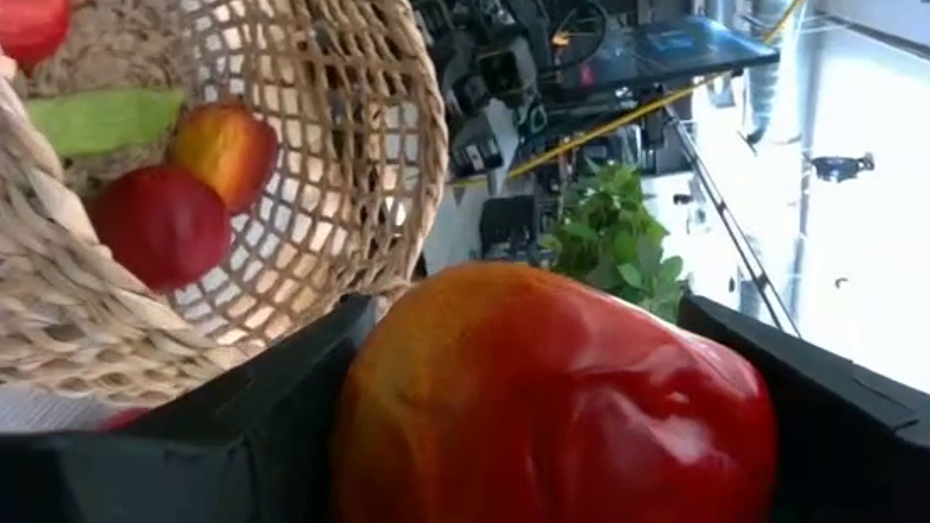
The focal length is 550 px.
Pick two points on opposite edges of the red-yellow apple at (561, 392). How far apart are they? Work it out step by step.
Physical size ≈ 6.0 cm
Edge pixels: (342, 392), (766, 392)
Apparent size = 766 − 342 = 424 px
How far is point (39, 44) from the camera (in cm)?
27.1
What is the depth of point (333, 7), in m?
0.392
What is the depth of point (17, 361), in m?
0.201
